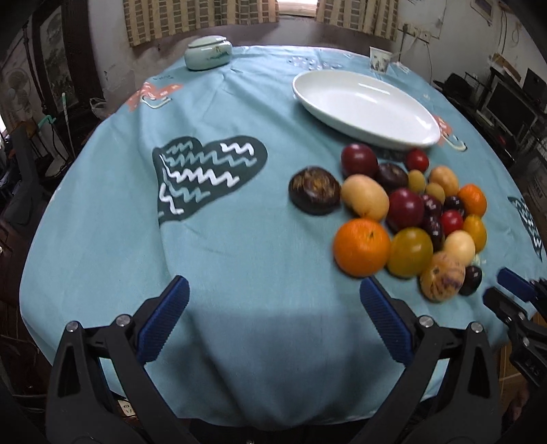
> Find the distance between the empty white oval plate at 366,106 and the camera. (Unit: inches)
12.1 in
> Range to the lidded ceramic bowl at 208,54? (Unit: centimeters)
40.2 cm
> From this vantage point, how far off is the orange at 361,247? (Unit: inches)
5.3 in
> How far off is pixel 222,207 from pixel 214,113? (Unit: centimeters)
18.6 cm
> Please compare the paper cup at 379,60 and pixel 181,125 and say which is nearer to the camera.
pixel 181,125
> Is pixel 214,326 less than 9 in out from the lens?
yes
